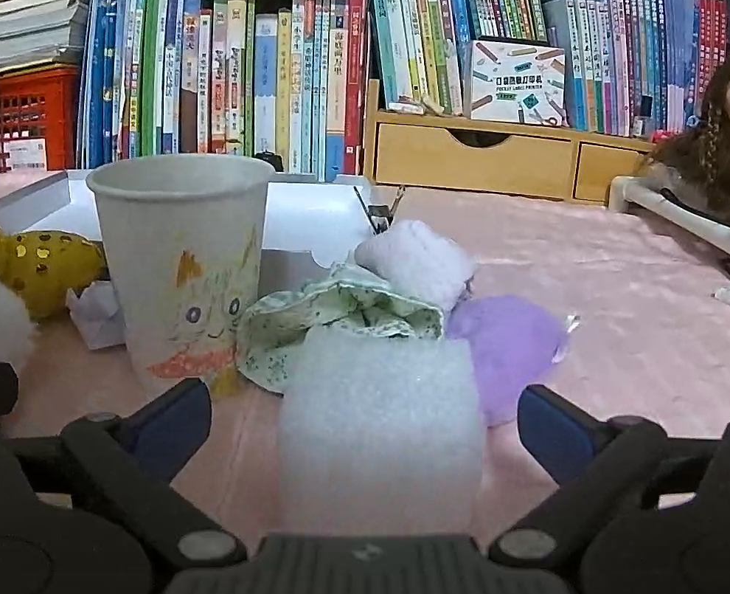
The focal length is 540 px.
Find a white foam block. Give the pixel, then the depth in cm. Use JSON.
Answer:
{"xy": [380, 427], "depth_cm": 11.9}

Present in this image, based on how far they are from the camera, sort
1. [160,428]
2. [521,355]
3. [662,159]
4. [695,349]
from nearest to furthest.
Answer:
[160,428], [521,355], [695,349], [662,159]

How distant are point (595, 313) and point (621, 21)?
0.478 m

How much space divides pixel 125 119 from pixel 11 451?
0.636 meters

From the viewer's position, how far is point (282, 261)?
28.9 centimetres

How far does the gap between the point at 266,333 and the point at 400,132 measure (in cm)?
44.7

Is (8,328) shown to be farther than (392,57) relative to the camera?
No

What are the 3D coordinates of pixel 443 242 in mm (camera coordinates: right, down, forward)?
(34, -24, 237)

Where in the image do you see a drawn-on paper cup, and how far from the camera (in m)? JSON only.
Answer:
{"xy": [181, 257], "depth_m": 0.185}

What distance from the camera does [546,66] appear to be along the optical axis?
592 millimetres

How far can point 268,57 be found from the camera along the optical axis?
62.8cm

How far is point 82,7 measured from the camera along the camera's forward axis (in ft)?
1.755

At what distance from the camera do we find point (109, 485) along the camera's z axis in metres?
0.068

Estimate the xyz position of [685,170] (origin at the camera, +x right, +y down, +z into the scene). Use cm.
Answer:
(31.2, -11.8, 46.0)

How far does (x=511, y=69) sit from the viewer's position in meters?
0.594

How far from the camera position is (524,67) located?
0.593 meters

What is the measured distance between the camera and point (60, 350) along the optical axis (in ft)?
0.772

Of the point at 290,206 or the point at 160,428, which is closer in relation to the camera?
the point at 160,428

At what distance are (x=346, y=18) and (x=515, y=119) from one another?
0.237m
